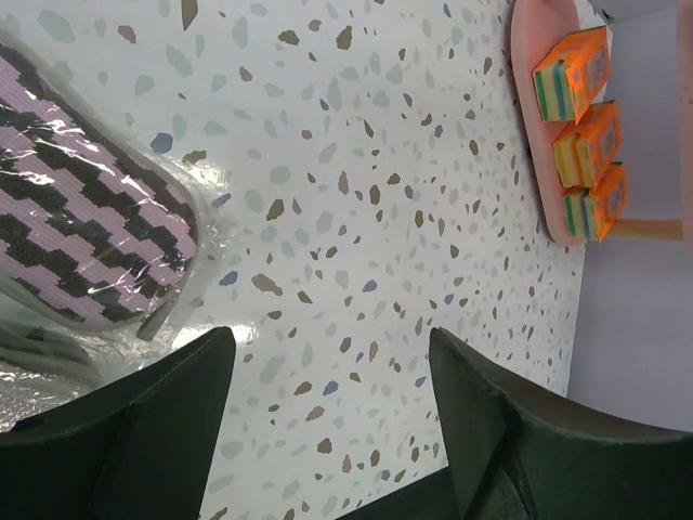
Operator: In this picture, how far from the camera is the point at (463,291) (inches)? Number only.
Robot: 20.7
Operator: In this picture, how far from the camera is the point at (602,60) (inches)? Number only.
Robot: 21.3
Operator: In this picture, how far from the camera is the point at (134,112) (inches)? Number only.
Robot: 10.2
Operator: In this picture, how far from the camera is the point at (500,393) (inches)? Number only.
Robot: 3.4
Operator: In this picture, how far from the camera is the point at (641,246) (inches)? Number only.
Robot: 29.5
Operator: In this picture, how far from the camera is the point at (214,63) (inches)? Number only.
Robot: 11.4
